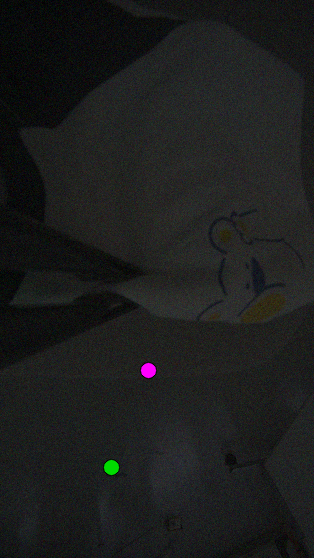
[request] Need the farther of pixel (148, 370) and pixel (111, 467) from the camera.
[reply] Of pixel (148, 370) and pixel (111, 467), the one sitting further away is pixel (111, 467).
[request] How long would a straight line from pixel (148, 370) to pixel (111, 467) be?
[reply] The direct distance between pixel (148, 370) and pixel (111, 467) works out to 92.4 centimeters.
